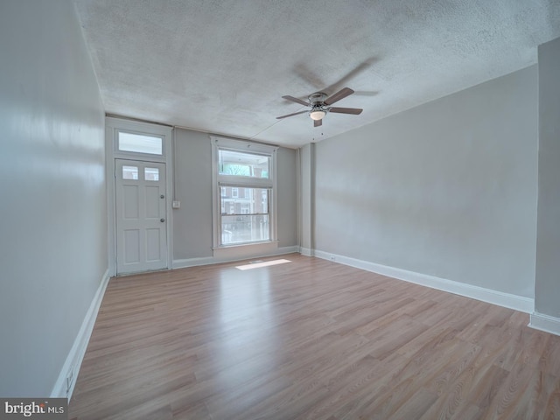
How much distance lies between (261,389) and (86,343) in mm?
1602

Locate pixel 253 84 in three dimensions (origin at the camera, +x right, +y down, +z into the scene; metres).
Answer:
(-0.34, -1.61, 2.92)

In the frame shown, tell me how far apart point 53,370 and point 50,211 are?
0.86 m

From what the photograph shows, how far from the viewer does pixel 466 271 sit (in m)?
3.06

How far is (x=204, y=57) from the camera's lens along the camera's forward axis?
7.86 ft

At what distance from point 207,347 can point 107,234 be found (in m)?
2.98

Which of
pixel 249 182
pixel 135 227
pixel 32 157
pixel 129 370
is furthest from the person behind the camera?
pixel 249 182

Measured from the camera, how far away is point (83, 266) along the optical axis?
2.01 metres

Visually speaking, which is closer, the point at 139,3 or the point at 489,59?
the point at 139,3

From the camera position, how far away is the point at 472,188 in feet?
9.89

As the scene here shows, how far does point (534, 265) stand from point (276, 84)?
3.68 metres

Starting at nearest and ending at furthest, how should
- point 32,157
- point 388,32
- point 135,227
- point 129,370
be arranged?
point 32,157
point 129,370
point 388,32
point 135,227

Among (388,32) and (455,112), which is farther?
(455,112)

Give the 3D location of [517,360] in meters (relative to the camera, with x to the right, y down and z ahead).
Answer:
(1.88, 1.19, 1.80)

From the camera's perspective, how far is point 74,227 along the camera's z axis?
1748 millimetres

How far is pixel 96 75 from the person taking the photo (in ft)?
8.92

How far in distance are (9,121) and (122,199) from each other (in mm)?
3637

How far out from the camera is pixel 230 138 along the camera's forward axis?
4996 mm

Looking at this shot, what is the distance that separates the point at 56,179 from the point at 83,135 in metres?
1.03

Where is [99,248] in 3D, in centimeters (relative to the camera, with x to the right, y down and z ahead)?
(-236, 51, 296)

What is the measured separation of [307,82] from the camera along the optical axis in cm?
288

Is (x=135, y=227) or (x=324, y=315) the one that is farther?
(x=135, y=227)

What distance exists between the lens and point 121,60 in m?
2.46
